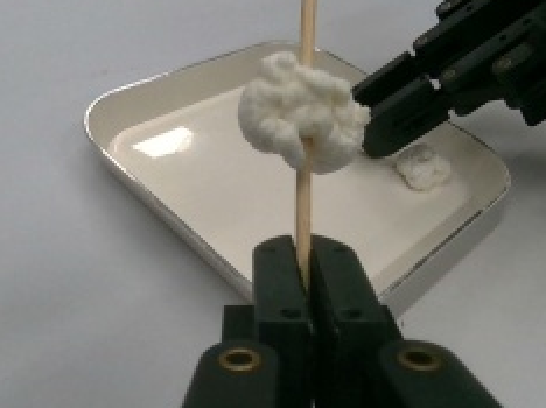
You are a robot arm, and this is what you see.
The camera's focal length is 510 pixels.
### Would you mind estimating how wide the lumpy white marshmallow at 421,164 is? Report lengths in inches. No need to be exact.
Close to 1 in.

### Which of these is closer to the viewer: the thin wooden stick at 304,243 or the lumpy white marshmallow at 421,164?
The thin wooden stick, it seems.

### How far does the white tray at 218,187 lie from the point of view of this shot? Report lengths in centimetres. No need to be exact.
I'd say 22 cm.

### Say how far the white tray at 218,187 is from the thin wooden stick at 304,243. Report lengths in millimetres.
Straight line: 120 mm.

